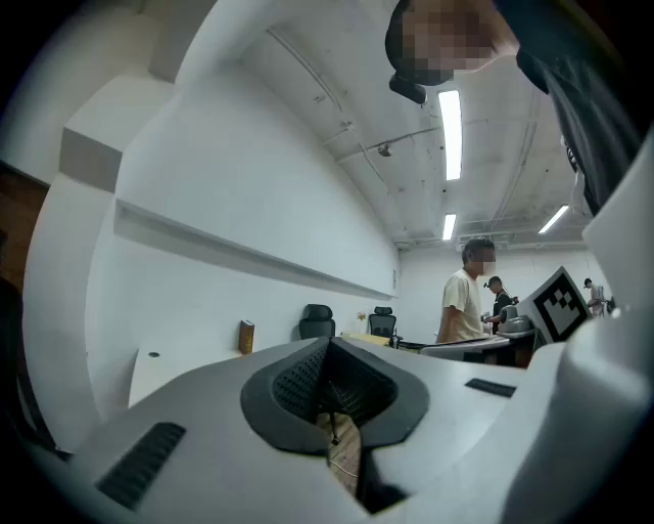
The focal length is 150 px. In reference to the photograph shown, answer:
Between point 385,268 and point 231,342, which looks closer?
point 231,342

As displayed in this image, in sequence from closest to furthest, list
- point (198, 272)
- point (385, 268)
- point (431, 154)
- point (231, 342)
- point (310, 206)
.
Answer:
point (198, 272), point (231, 342), point (310, 206), point (431, 154), point (385, 268)

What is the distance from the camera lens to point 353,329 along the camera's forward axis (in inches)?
97.28

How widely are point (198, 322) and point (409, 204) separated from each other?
4.03 metres

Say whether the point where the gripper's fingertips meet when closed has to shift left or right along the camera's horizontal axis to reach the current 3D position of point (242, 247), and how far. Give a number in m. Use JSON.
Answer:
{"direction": "left", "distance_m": 0.587}

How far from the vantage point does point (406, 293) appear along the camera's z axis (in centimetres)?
497.9

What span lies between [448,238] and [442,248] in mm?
1369

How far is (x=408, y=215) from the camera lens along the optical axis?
363.1cm

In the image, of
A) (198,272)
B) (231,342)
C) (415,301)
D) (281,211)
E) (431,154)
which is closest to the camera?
(198,272)

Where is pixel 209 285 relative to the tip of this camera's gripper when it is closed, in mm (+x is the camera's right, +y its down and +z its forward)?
(-783, 94, 746)

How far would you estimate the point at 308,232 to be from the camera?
4.768 feet

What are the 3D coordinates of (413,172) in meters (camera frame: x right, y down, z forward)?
(1.528, -1.635, 2.368)

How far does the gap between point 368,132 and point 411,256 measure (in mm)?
4642

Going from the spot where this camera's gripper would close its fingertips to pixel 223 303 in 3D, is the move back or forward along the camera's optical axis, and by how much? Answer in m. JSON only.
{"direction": "forward", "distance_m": 0.809}

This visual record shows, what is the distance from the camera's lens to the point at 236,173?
2.839 ft

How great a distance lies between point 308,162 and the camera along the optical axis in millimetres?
1510

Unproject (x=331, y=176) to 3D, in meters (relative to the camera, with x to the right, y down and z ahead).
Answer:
(0.034, -1.146, 1.902)

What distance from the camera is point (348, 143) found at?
1747 mm

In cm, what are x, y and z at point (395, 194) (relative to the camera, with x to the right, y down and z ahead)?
(142.9, -144.4, 299.7)

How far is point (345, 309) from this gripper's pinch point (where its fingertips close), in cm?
230.5

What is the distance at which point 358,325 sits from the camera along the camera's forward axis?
8.660 feet

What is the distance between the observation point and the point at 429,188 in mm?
2675

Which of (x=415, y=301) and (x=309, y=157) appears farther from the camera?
(x=415, y=301)

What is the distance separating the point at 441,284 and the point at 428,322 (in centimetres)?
134.9

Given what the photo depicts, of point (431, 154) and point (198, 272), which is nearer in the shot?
point (198, 272)

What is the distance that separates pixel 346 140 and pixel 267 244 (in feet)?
5.65

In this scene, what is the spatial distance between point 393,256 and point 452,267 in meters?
2.13
